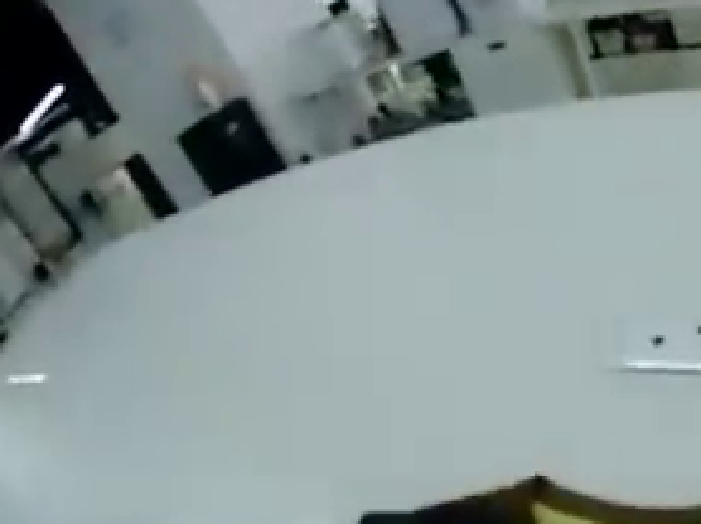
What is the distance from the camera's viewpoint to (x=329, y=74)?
247.6 cm

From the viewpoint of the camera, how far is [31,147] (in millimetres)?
5150

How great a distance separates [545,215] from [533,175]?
0.116m

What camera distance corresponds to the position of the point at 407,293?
1.660 feet

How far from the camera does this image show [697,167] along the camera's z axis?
488 mm

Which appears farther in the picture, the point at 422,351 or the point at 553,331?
the point at 422,351

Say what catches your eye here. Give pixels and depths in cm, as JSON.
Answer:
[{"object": "brown collar", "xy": [636, 520], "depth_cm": 21.4}]

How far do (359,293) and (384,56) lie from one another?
2044 mm

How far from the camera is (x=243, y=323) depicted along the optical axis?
2.019ft

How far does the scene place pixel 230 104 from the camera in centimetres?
246.3

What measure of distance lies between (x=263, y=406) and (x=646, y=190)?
1.439 feet

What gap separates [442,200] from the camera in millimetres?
662

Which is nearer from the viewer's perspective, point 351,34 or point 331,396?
point 331,396

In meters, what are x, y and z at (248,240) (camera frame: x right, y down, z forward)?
(-0.169, -0.039, 0.878)

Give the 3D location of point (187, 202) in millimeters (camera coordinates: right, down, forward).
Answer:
(-961, -387, 3076)

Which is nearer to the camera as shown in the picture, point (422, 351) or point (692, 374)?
point (692, 374)

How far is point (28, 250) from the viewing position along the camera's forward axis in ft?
17.027

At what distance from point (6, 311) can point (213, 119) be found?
13.230 ft
